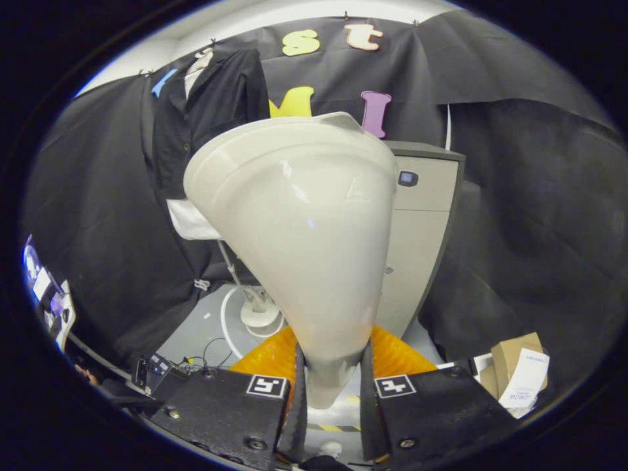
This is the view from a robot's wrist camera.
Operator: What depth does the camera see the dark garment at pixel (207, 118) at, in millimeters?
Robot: The dark garment at pixel (207, 118) sits about 478 millimeters away.
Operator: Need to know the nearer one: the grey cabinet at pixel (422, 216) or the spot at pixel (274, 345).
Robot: The spot at pixel (274, 345) sits closer.
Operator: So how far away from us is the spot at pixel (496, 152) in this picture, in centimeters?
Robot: The spot at pixel (496, 152) sits about 46.5 centimeters away.
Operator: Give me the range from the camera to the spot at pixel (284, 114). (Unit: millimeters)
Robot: Depth: 840 millimeters.
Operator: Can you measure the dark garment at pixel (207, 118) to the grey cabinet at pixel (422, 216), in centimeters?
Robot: About 71.0 centimeters.
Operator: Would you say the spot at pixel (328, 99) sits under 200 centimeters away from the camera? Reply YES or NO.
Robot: YES
